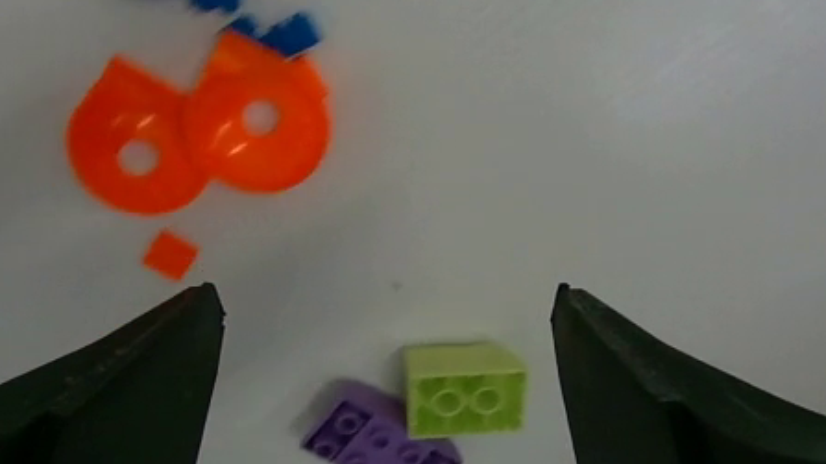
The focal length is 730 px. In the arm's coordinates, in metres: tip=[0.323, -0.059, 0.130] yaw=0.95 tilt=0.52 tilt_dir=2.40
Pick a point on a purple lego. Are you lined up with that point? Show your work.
Purple lego: pixel (363, 439)
Spot straight below the gripper: (373, 145)
Offset right in the image ~ -0.007 m
Offset up in the image ~ -0.118 m
Image right, in the arm's axes = (cos(yaw), sin(yaw)) = (cos(0.95), sin(0.95)) = (0.582, 0.813)
Image up, in the arm's axes = (-sin(yaw), cos(yaw)) = (-0.813, 0.582)
Move = offset right * image right + offset up * image up = -0.007 * (0.582, 0.813) + (-0.118) * (-0.813, 0.582) = (0.092, -0.074) m
Goal = tip + move = (0.323, -0.059) + (0.092, -0.074) = (0.415, -0.133) m
Distance to move = sqrt(0.092**2 + (-0.074)**2) = 0.118 m
Lined up (within 0.02 m)? 0.118 >= 0.02, so no
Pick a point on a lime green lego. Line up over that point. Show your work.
Lime green lego: pixel (466, 389)
Spot straight below the gripper: (373, 145)
Offset right in the image ~ 0.035 m
Offset up in the image ~ -0.098 m
Image right, in the arm's axes = (cos(yaw), sin(yaw)) = (cos(0.95), sin(0.95)) = (0.582, 0.813)
Image up, in the arm's axes = (-sin(yaw), cos(yaw)) = (-0.813, 0.582)
Move = offset right * image right + offset up * image up = 0.035 * (0.582, 0.813) + (-0.098) * (-0.813, 0.582) = (0.100, -0.029) m
Goal = tip + move = (0.323, -0.059) + (0.100, -0.029) = (0.423, -0.088) m
Distance to move = sqrt(0.100**2 + (-0.029)**2) = 0.104 m
Lined up before moving (within 0.02 m)? 0.104 >= 0.02, so no
